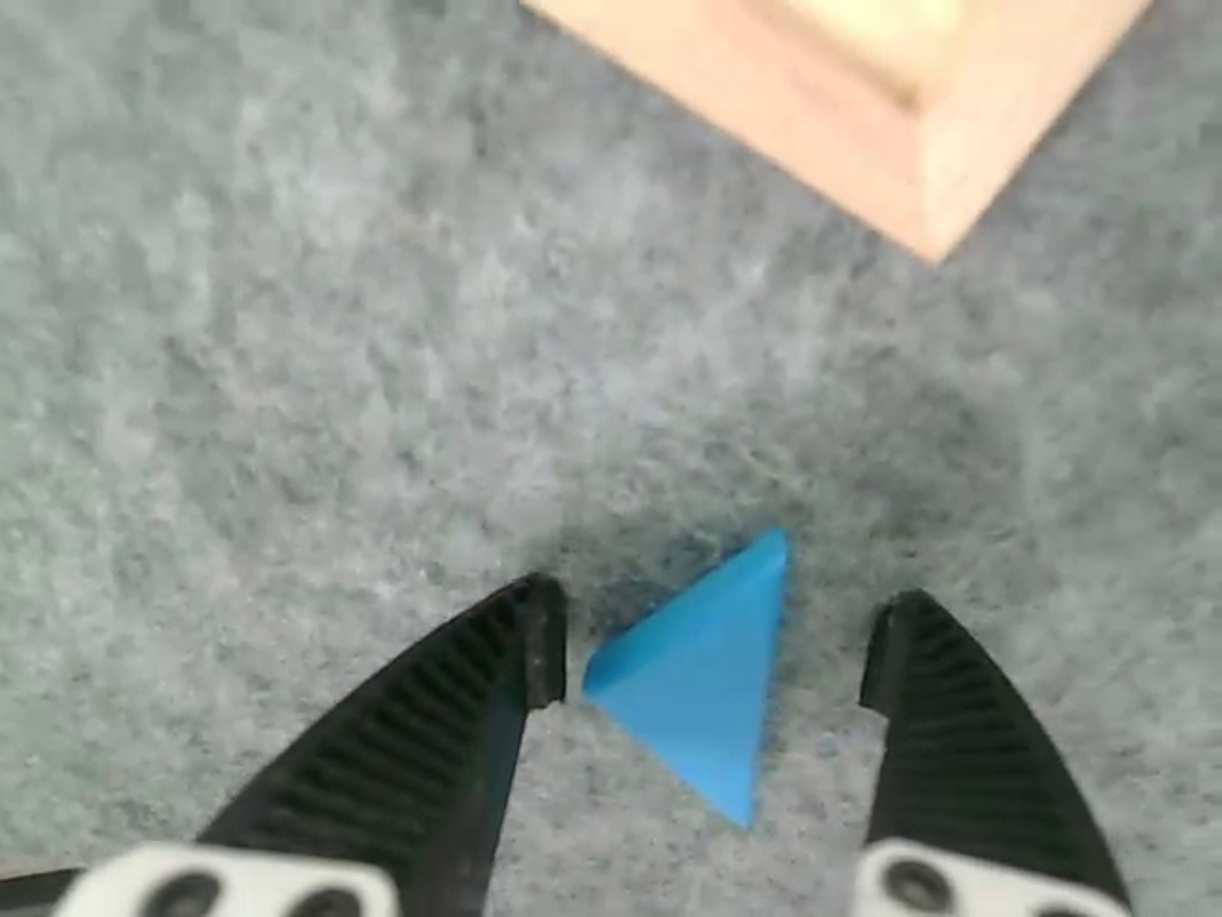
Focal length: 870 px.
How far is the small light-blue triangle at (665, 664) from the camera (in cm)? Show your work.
True span: about 2.6 cm
Endpoints: (594, 655), (769, 679)
Apparent span = sqrt((769 - 594)^2 + (679 - 655)^2) = 177 px
Depth = focal length * true span / apparent span = 870 * 2.6 / 177 = 12.8 cm
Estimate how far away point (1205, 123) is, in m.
0.09
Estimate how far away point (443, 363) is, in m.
0.11
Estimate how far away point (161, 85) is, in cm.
9.6
